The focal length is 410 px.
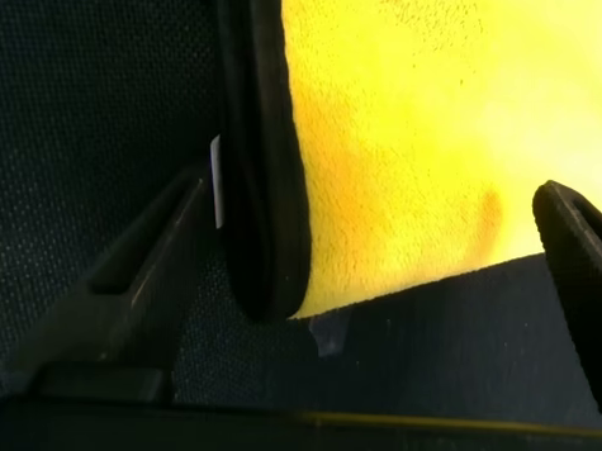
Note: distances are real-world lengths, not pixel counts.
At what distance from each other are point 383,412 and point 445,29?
0.155 m

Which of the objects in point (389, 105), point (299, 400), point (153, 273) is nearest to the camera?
point (153, 273)

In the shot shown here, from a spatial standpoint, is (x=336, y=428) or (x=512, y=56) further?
(x=512, y=56)

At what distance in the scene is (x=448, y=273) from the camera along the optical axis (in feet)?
0.462

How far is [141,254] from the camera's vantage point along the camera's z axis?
0.280 feet

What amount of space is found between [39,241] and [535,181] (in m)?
0.164

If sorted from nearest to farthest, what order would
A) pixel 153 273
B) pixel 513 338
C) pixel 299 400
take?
pixel 153 273, pixel 299 400, pixel 513 338

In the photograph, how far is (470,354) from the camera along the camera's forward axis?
0.196 m

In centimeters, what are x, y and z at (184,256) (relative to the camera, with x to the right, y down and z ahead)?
(-2.6, 0.7, 9.5)

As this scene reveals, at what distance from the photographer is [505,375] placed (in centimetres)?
21.2

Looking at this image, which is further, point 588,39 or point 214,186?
point 588,39

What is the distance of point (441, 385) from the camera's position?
0.629ft

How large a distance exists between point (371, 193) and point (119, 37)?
8.0 centimetres

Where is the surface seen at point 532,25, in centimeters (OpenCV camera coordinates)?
(8.9, -7.6, 14.9)

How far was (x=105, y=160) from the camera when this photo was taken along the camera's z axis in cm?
11.2

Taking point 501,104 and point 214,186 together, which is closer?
point 214,186

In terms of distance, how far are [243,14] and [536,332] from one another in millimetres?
215

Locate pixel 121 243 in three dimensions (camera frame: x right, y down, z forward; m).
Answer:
(-0.036, 0.004, 0.085)

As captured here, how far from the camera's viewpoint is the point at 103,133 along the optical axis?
11.1 centimetres

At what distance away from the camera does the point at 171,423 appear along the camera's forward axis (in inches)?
1.90

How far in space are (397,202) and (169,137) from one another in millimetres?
70

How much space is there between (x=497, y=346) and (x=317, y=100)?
0.164 m

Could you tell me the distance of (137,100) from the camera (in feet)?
0.369
